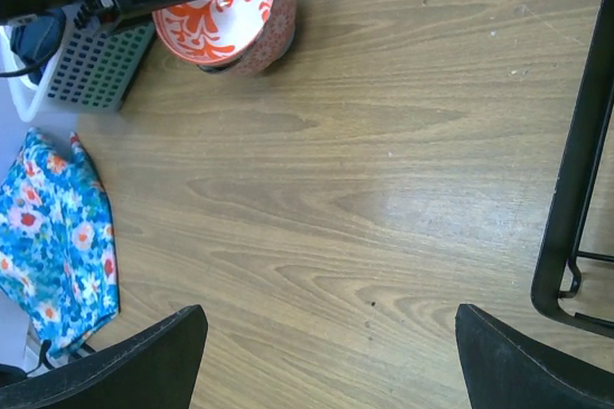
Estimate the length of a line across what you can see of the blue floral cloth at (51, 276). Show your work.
Real size ≈ 34.1 cm
Edge pixels: (39, 132), (58, 356)
Size in the image = sqrt((58 - 39)^2 + (356 - 132)^2) = 225 px
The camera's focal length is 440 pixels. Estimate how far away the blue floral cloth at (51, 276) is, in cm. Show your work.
Depth = focal length * real size / size in the image = 440 * 34.1 / 225 = 66.7 cm
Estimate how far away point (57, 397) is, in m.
0.076
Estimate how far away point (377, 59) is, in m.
0.342
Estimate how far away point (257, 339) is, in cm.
39.9
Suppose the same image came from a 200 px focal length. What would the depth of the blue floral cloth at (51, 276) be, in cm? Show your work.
Depth = focal length * real size / size in the image = 200 * 34.1 / 225 = 30.3 cm
